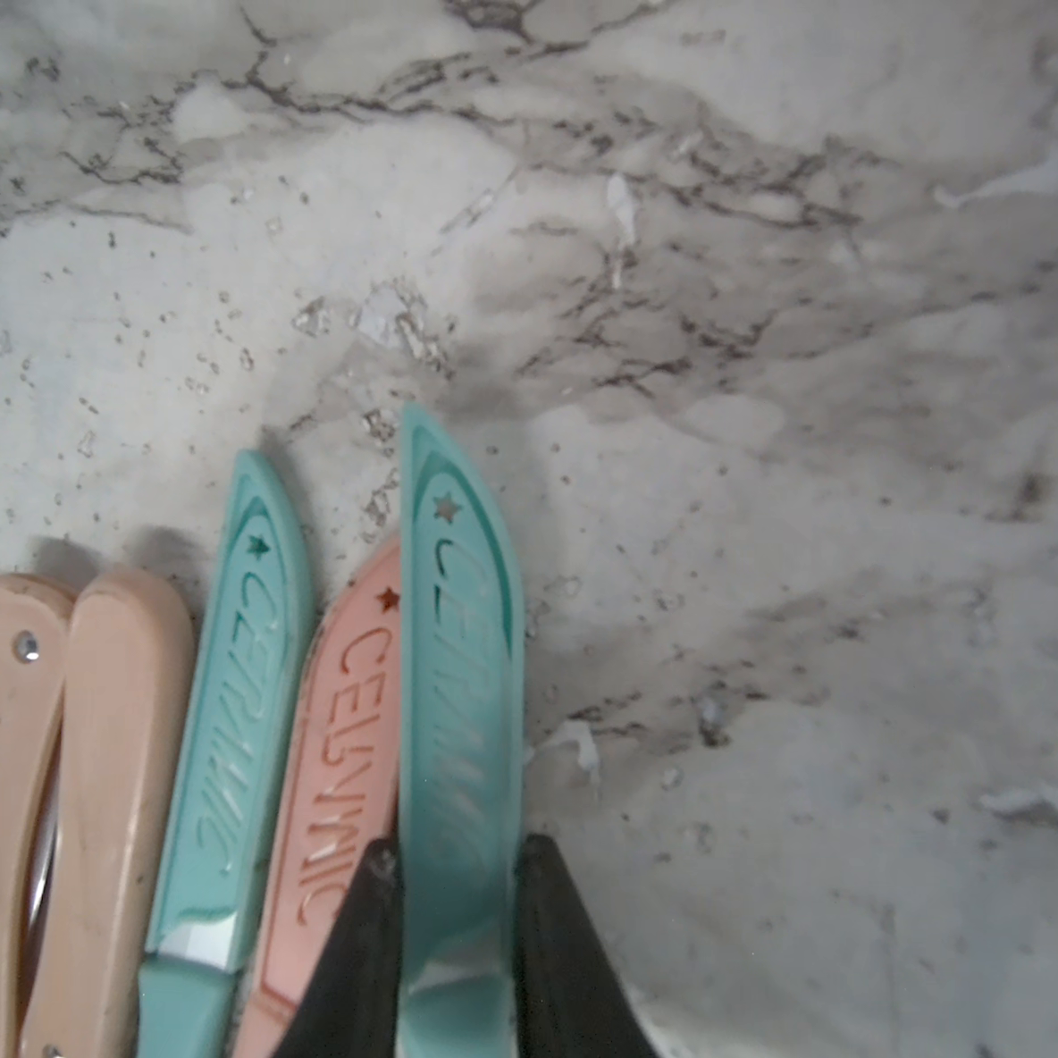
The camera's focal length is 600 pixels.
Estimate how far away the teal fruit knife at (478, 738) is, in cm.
8.9
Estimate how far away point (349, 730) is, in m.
0.099
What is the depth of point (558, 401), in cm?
9.7
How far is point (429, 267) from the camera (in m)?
0.102
